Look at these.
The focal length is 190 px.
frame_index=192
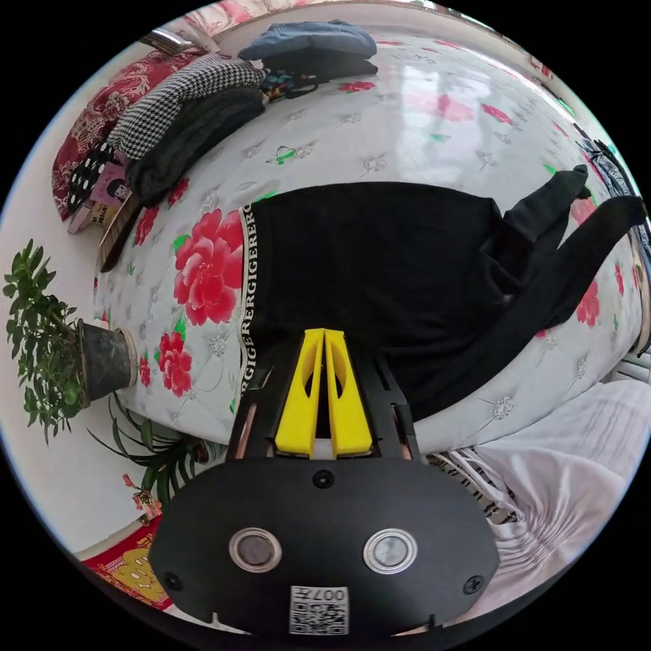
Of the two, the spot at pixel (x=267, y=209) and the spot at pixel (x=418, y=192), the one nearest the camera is the spot at pixel (x=418, y=192).
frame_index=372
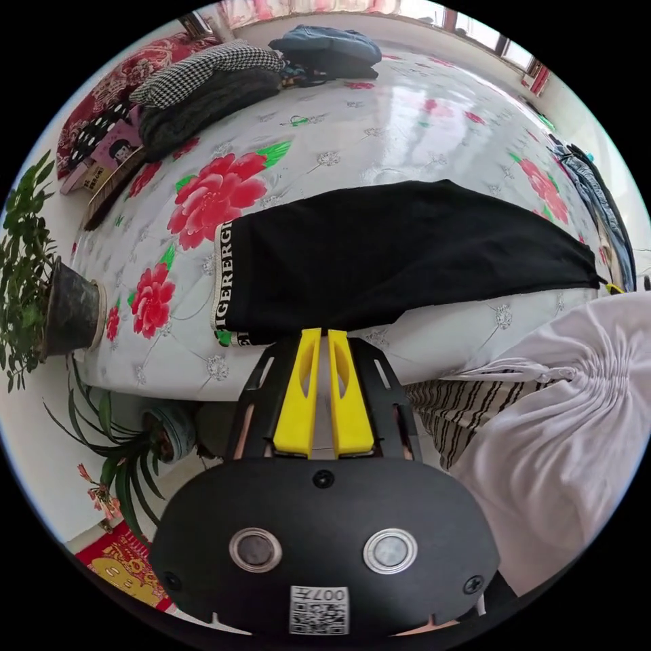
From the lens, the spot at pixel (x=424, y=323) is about nine inches away.
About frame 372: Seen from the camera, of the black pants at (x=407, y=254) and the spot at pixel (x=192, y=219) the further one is the spot at pixel (x=192, y=219).
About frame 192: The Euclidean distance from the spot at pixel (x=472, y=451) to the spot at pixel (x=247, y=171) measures twenty-five inches.
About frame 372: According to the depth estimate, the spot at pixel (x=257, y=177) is ten inches from the camera.
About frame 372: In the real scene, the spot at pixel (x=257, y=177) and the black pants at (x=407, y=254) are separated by eleven inches, point to point.
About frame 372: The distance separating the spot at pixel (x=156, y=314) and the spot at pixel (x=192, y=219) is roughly seven inches.
